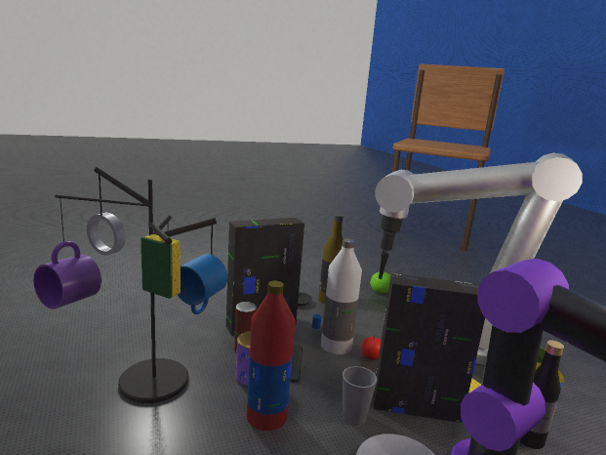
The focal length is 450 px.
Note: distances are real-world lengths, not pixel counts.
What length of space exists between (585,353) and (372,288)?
26.29 inches

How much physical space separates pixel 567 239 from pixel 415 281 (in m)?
1.96

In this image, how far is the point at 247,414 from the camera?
95.4 centimetres

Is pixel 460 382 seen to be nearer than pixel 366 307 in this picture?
Yes

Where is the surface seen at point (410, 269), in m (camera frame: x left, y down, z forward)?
(-0.443, 0.176, 1.865)

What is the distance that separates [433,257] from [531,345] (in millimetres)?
1315

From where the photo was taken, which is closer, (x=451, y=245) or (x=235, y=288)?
(x=235, y=288)

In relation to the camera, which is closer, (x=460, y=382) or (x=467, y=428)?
(x=467, y=428)

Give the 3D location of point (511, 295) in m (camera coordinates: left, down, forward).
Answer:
(-0.331, 0.108, 0.718)

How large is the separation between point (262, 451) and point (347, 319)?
0.42 meters

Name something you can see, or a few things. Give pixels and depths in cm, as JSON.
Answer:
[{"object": "bottle", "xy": [270, 361], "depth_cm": 88.3}, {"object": "sponge", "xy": [160, 266], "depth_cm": 81.7}, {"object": "box", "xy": [427, 347], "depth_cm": 96.1}]

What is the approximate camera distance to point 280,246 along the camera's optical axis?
1251mm

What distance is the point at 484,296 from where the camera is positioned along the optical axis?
2.474 feet

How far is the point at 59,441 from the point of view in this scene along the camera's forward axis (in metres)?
0.86

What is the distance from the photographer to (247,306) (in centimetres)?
116.2

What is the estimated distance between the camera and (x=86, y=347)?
3.810 ft

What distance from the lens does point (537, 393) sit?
806 mm

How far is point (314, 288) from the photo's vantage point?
5.303 ft
